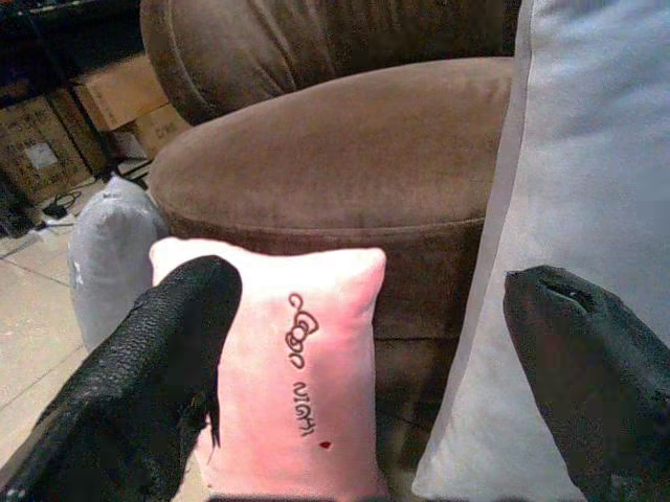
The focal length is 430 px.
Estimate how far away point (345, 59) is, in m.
0.821
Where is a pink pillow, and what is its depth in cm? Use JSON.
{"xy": [296, 366], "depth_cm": 35.9}
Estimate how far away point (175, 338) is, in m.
0.069
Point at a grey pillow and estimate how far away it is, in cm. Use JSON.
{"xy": [119, 224], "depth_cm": 52.8}
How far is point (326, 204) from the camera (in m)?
0.409
